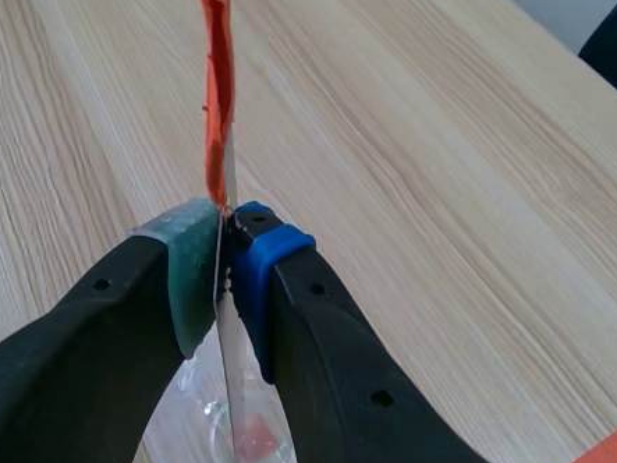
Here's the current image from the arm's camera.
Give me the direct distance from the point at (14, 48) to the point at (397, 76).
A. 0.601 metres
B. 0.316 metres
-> B
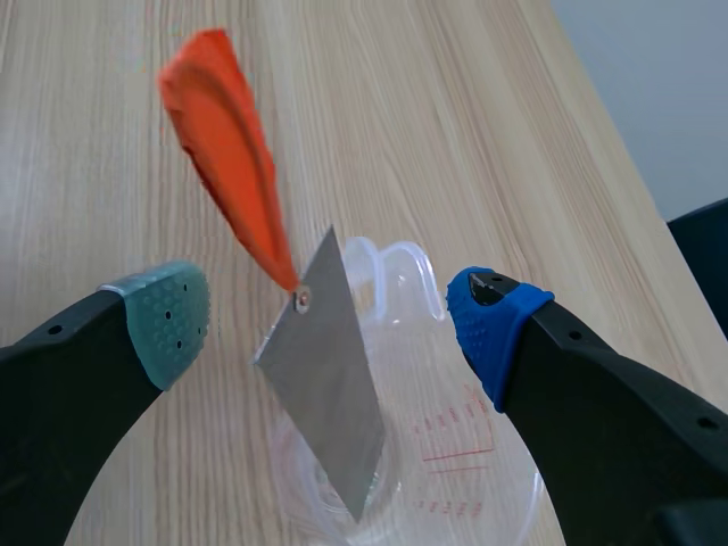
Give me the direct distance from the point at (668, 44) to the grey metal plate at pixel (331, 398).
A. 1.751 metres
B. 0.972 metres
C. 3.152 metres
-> B
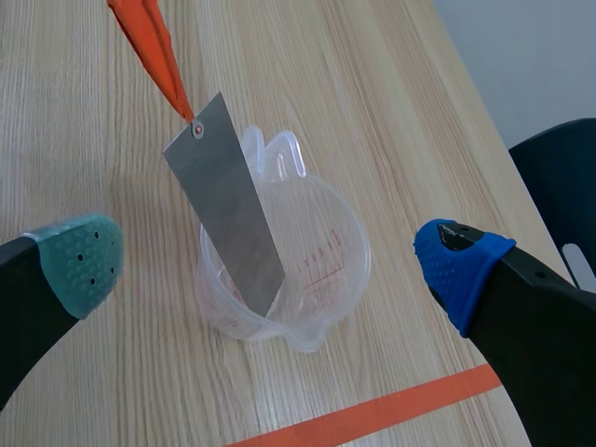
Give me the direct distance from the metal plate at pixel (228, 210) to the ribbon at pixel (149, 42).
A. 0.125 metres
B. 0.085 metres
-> B
